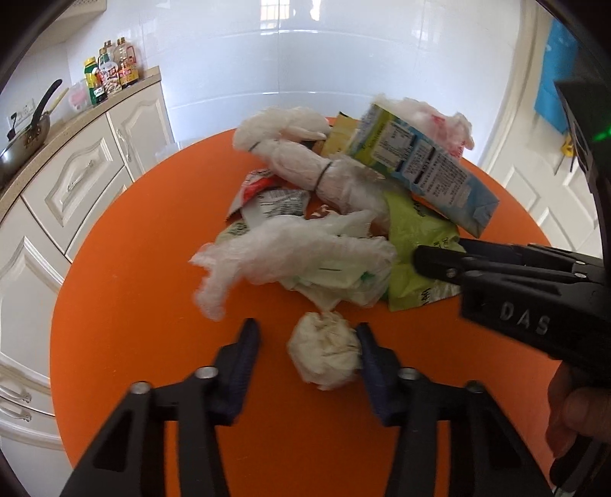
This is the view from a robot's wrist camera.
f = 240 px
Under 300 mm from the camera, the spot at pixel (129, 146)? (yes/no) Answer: no
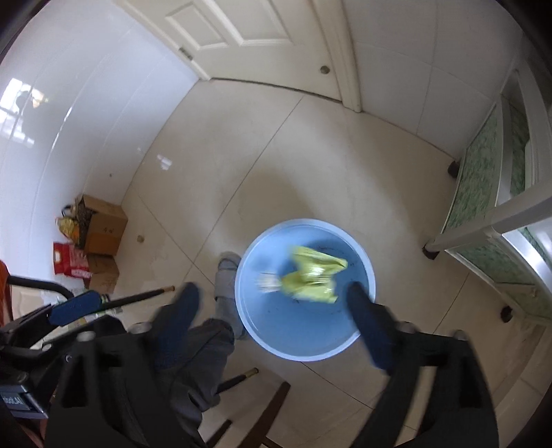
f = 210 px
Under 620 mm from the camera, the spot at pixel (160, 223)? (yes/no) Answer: no
